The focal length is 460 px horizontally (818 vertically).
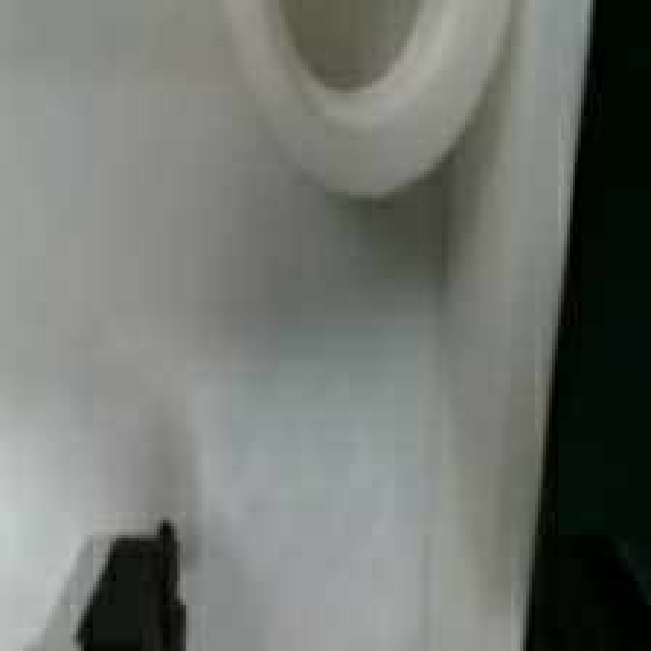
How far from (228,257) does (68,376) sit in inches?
1.28

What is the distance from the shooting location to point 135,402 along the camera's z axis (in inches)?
3.47

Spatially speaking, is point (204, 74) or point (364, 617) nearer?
point (204, 74)

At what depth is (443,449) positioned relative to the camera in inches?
3.80

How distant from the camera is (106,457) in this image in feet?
0.295

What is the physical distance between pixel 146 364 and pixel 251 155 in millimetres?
30

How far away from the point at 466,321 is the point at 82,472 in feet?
0.252

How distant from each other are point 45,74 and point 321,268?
0.164 ft

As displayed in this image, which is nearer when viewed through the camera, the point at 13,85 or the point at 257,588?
the point at 13,85

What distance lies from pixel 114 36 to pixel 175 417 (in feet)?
0.130

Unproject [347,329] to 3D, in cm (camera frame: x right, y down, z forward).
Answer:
(0.3, 0.1, 9.0)

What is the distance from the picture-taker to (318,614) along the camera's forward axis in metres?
0.100

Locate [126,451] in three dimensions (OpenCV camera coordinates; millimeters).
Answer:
(-40, 14, 90)

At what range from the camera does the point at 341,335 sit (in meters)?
0.090

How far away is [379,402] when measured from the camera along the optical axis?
0.306 ft

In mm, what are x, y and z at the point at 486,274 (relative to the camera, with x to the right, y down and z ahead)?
(30, -5, 89)

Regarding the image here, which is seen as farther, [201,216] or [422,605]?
[422,605]

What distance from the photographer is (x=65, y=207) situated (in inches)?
3.17

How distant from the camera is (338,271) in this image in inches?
3.44

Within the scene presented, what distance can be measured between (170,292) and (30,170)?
2.5cm

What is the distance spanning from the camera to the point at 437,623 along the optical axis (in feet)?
0.336
